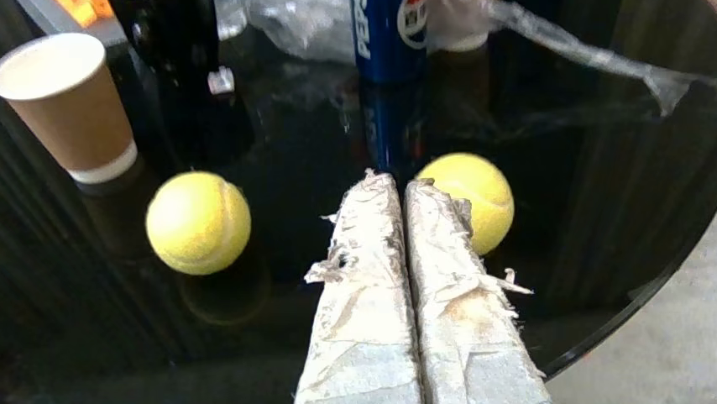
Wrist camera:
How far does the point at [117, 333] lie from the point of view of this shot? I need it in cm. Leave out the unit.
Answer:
34.6
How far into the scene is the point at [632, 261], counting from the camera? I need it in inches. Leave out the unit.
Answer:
13.9
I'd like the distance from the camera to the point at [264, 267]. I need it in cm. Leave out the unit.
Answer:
37.2
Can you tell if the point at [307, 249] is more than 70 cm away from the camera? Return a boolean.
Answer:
False
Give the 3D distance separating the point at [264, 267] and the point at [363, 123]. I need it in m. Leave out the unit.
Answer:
0.162
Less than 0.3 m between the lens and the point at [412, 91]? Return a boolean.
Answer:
False
